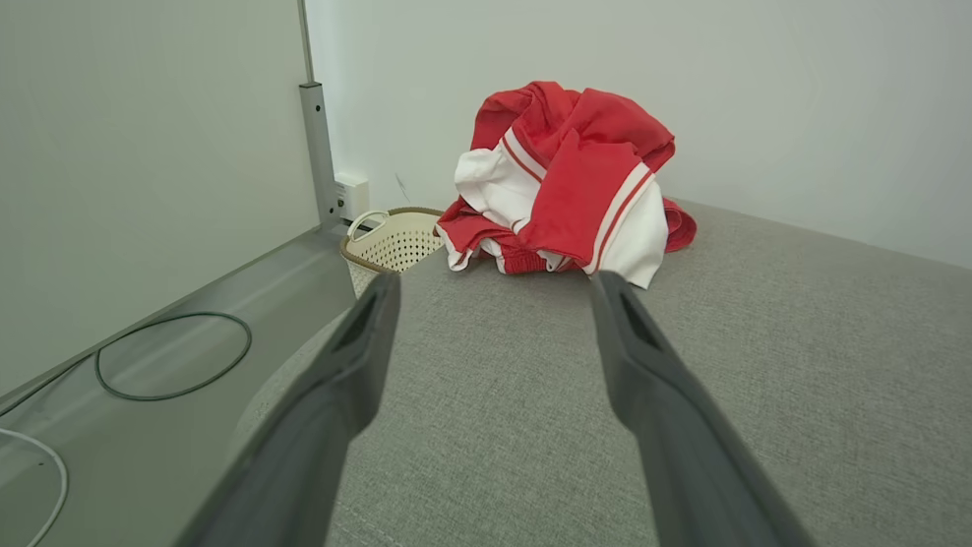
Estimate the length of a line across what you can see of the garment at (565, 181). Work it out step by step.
Real span ≈ 16.1 cm
Edges: (455, 171), (661, 191)
Span in the image = sqrt((661 - 455)^2 + (191 - 171)^2) = 207 px
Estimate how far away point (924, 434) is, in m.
0.238
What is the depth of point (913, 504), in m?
0.210
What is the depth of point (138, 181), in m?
0.638
